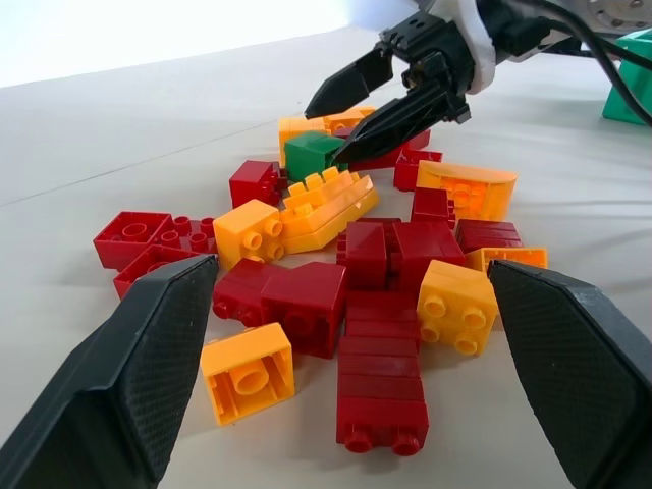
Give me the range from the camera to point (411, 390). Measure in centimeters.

13.7 centimeters

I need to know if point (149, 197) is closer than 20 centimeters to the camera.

no

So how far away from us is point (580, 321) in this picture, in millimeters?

69 millimeters

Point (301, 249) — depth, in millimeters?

229 millimeters

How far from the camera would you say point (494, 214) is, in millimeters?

253 millimeters

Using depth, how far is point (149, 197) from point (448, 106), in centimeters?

21.9 centimeters

